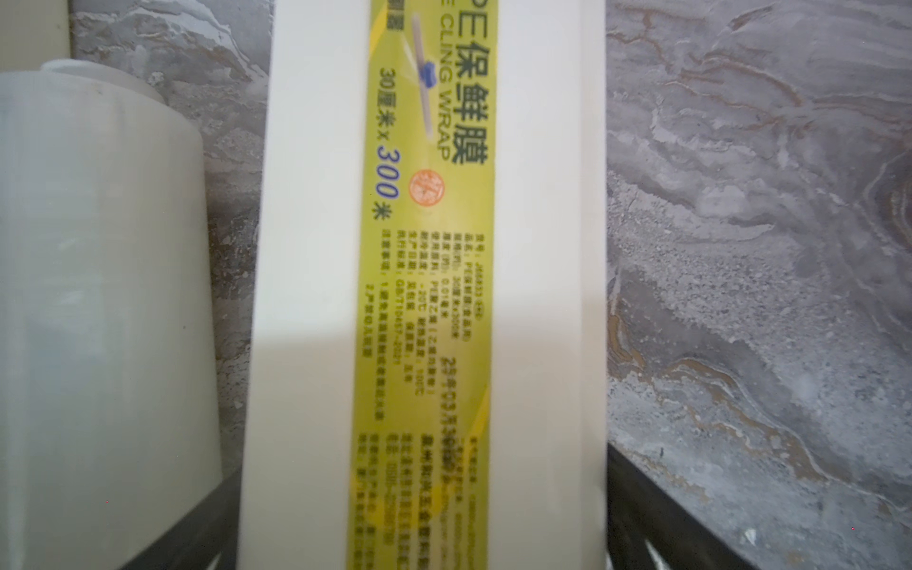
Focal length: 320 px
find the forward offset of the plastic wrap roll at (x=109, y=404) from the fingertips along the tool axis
Close to 2.3cm.
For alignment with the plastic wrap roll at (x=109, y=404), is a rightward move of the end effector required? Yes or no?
No.
